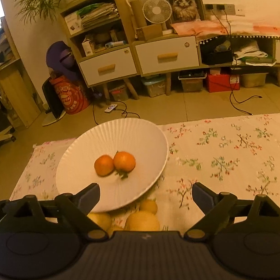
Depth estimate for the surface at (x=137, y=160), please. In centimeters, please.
30.5 cm
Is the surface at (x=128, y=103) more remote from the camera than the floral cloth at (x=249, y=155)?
yes
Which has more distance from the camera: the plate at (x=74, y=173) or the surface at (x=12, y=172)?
the surface at (x=12, y=172)
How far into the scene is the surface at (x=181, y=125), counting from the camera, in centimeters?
35.6 cm
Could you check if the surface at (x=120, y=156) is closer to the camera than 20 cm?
no
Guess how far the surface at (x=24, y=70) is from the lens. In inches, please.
54.6 in
